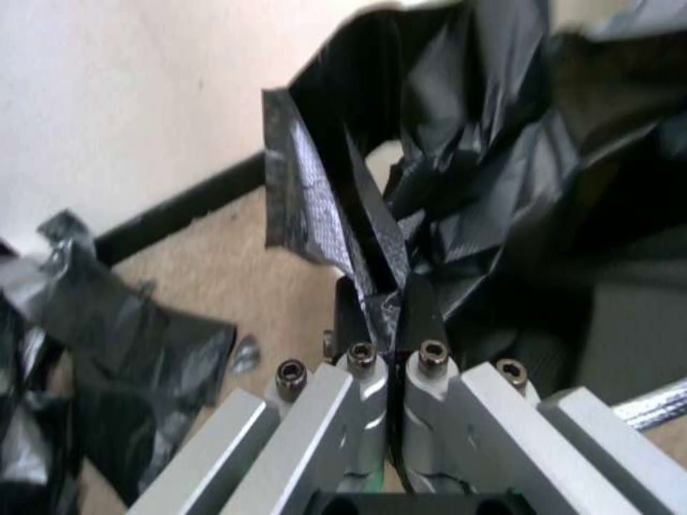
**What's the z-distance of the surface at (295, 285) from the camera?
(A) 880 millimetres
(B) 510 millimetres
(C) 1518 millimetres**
(B)

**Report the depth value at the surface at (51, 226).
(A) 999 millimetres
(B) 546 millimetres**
(B)

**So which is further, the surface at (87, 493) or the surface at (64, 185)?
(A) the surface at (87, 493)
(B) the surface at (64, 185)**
(B)

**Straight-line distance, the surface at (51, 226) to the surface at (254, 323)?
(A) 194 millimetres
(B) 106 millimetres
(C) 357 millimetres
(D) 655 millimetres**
(C)

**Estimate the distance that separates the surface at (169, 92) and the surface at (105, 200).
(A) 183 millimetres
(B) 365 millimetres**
(A)

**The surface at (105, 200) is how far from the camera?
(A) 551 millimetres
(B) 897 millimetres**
(A)

